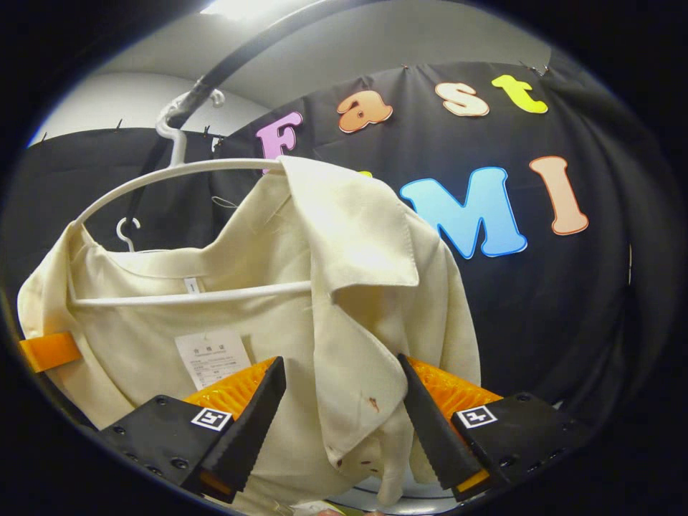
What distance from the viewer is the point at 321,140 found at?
0.80 metres

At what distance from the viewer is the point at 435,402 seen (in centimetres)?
7.9

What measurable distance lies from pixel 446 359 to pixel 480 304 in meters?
0.55

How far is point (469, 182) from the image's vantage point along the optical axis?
1.938 ft

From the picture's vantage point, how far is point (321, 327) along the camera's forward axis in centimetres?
12.8

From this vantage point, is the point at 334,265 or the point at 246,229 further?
the point at 246,229

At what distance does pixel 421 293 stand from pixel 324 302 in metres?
0.07

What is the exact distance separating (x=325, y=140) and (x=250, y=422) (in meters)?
0.95

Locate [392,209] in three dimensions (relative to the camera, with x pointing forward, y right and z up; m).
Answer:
(0.135, 0.030, 0.034)

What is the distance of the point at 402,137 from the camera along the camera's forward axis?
2.199 ft

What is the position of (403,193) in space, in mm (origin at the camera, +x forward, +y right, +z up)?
(684, 188, 232)

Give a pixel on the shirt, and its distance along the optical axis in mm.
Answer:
[281, 308], 146 mm

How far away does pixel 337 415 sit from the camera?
119mm

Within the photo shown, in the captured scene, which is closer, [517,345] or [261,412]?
[261,412]

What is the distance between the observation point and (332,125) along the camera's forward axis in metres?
0.78

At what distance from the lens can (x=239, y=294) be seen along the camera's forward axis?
138 millimetres

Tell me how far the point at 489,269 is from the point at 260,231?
26.25 inches
